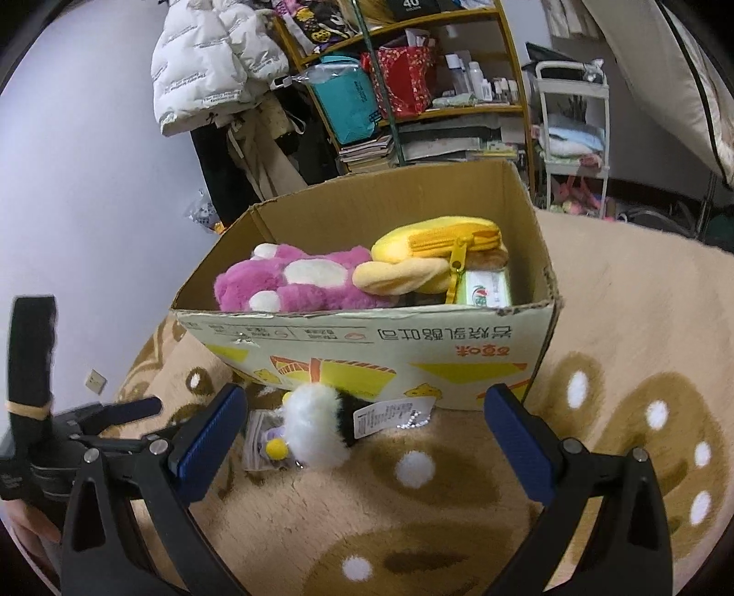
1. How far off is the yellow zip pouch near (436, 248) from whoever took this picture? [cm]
I'd estimate 14.3 cm.
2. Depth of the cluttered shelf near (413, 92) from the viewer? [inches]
It's roughly 26.9 in from the lens.
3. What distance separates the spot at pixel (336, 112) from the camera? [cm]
I'd say 77.5 cm.
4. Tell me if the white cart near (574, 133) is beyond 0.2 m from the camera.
Yes.
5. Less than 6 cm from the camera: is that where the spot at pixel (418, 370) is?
No.
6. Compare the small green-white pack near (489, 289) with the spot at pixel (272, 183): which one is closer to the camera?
The small green-white pack near (489, 289), by the look of it.
